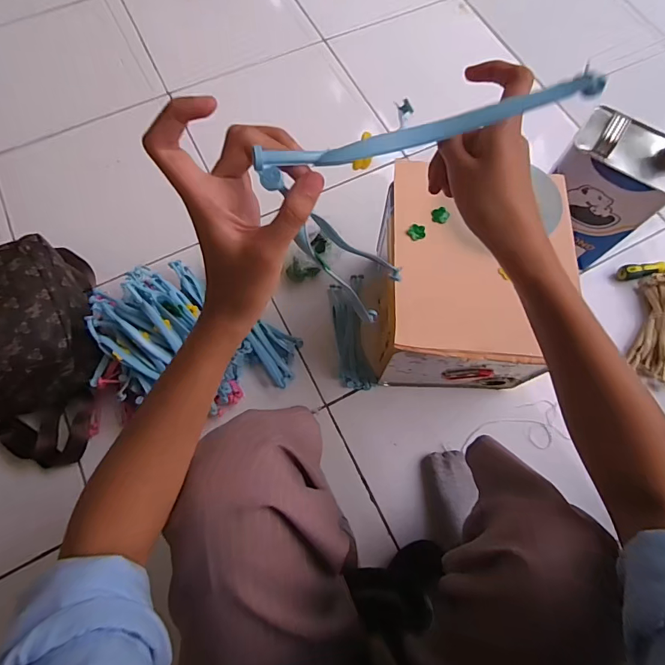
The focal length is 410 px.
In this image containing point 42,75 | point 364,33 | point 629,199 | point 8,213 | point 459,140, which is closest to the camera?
point 459,140

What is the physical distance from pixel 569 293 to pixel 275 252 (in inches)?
7.45

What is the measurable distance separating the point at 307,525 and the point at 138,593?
120 millimetres

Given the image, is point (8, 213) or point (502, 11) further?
point (502, 11)

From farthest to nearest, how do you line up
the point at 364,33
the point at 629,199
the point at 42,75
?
the point at 364,33
the point at 42,75
the point at 629,199

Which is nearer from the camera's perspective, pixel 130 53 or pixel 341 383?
pixel 341 383

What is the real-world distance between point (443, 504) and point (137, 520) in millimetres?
464

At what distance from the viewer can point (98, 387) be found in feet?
2.173

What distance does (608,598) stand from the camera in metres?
0.276

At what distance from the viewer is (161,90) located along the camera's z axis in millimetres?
925

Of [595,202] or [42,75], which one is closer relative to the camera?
[595,202]

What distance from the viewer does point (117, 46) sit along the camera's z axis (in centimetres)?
95.6

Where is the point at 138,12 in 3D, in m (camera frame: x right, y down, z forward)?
(-0.469, -0.777, 0.983)

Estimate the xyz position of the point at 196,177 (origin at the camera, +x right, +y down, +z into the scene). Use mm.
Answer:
(-73, -84, 222)

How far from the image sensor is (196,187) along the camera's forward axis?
222mm

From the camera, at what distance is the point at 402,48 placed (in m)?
1.078

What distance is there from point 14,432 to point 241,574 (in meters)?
0.555

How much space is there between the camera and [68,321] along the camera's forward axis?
649 millimetres

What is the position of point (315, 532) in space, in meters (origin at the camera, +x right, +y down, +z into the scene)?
(-0.013, 0.159, 0.336)

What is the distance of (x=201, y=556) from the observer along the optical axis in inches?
12.12

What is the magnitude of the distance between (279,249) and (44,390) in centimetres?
59.2

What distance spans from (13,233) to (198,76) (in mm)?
521

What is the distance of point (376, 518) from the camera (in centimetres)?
65.6
